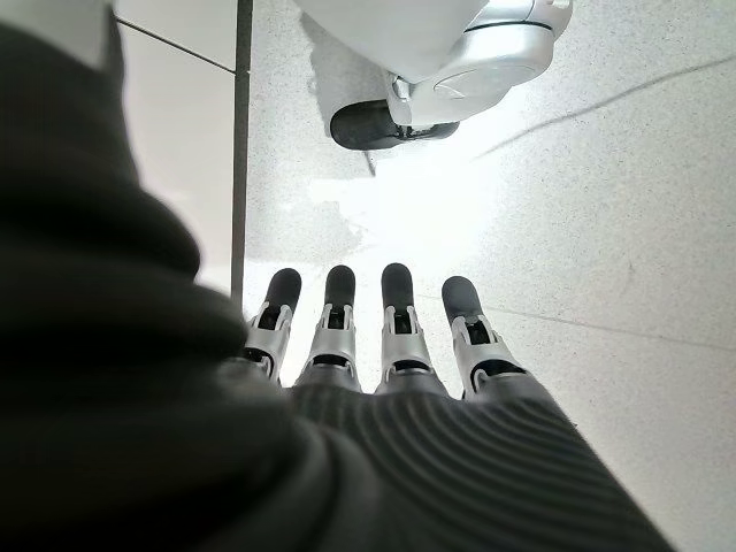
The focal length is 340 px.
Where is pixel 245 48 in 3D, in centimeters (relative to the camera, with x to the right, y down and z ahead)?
(-13.3, -33.5, 49.5)

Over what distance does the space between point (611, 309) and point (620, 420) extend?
214mm

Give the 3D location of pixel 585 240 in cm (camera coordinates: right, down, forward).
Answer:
(37.7, -5.8, 51.4)

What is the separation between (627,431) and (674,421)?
7.6 cm

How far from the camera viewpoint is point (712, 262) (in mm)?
485

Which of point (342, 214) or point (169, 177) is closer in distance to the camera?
point (169, 177)

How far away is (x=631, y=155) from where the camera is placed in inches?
18.32

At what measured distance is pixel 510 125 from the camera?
0.48 metres

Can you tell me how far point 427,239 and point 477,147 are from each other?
153 mm

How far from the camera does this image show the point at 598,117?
1.507ft

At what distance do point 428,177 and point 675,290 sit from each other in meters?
0.41

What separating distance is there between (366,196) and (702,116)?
45.7 cm

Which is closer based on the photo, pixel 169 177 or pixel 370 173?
pixel 169 177

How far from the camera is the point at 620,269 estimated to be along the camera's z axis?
1.695 ft

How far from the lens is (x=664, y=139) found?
0.45 m

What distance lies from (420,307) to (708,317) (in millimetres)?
437

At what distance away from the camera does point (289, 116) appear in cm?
52.2

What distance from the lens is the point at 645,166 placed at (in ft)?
1.53

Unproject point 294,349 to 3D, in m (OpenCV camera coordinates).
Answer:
(-0.082, 0.136, 0.661)

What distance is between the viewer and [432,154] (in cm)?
51.5
